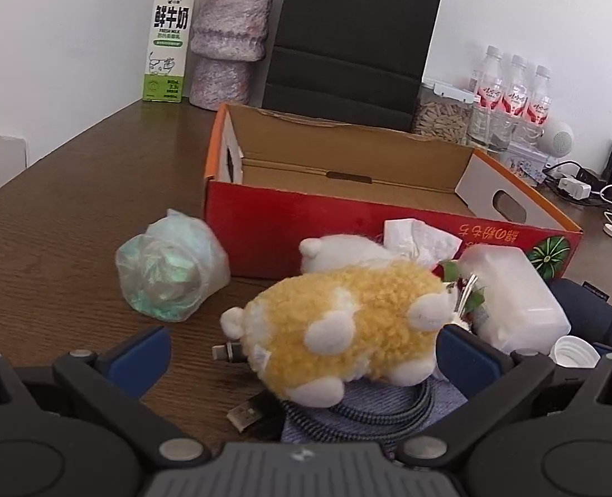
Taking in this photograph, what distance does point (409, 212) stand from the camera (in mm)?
276

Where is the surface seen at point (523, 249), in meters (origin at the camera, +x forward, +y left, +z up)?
(0.316, -0.182, -0.002)

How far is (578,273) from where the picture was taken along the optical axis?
41.8cm

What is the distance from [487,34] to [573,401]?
829 millimetres

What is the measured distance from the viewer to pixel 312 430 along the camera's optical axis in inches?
6.94

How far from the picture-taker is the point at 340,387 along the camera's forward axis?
6.83 inches

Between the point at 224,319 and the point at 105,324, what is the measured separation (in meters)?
0.09

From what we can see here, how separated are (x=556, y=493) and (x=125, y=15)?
0.90 metres

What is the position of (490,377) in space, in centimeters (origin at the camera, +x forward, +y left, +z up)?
(10.1, -4.9, -3.5)

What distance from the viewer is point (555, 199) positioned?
2.173ft

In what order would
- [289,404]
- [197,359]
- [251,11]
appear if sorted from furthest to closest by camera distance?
[251,11]
[197,359]
[289,404]

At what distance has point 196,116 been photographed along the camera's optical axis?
0.63 meters

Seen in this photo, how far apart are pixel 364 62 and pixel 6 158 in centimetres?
87.1

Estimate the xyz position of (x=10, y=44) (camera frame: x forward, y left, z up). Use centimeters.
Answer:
(69.0, 68.0, 45.4)

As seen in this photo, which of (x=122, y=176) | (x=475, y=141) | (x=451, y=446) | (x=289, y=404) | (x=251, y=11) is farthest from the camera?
(x=475, y=141)

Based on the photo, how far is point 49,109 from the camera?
77.3 cm

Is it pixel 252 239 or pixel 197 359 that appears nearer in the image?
pixel 197 359

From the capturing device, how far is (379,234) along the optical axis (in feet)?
0.93

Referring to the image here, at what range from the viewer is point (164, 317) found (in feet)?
0.78

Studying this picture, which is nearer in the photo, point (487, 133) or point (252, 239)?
point (252, 239)

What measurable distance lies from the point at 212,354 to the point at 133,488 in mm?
184

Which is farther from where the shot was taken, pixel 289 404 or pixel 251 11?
pixel 251 11

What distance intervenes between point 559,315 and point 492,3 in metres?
0.69
